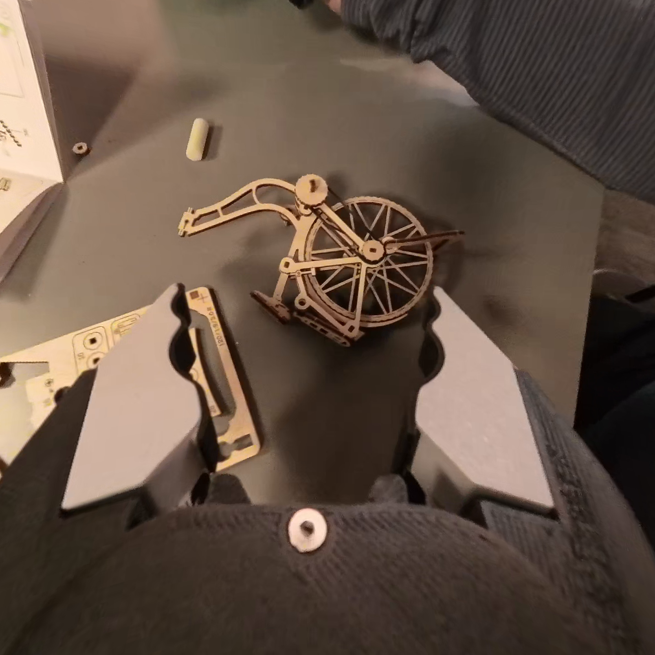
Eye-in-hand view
Depth check: which is nearer the camera, point (156, 290) or point (101, 475)?
A) point (101, 475) B) point (156, 290)
A
Depth check: which is nearer the camera, point (575, 168) or point (43, 299)?
A) point (575, 168) B) point (43, 299)
B
Depth check: which is nearer the camera, point (221, 81) or point (528, 42)?
A) point (221, 81) B) point (528, 42)
B
what is distance of point (536, 375) to the camera
A) 26 millimetres B) 90 millimetres C) 167 millimetres D) 49 millimetres
C
